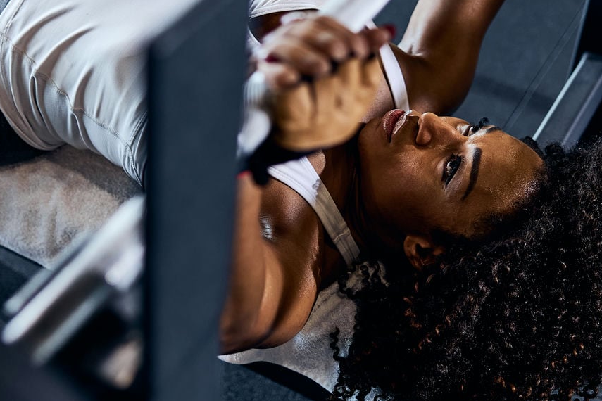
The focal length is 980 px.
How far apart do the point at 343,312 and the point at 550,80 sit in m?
1.48

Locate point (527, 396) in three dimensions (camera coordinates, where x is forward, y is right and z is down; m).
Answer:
(1.24, 0.28, 0.25)

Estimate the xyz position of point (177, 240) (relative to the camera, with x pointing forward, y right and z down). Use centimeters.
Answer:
(53, -7, 2)

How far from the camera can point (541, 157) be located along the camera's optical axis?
1365mm

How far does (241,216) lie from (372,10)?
0.23 m

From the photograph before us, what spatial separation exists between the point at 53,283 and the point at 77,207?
0.87 metres

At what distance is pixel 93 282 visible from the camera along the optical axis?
59cm

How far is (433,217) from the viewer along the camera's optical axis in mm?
1310

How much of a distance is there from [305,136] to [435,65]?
877 millimetres

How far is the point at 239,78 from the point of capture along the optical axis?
0.52 m

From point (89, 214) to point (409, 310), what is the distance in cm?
49

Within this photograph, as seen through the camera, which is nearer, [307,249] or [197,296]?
[197,296]

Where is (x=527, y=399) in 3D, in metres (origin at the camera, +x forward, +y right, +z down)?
(1.25, 0.29, 0.25)

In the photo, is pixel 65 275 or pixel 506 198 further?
pixel 506 198

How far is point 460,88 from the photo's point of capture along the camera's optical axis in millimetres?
1585

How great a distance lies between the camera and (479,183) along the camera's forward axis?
1.29 meters

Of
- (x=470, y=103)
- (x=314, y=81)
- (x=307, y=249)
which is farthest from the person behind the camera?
(x=470, y=103)

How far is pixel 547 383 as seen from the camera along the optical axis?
1.25m

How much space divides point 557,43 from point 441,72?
4.18ft

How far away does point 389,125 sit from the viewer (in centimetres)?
138

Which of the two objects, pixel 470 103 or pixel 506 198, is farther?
pixel 470 103

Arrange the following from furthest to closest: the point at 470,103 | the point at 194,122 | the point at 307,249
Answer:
the point at 470,103 → the point at 307,249 → the point at 194,122

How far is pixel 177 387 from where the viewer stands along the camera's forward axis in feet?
1.95
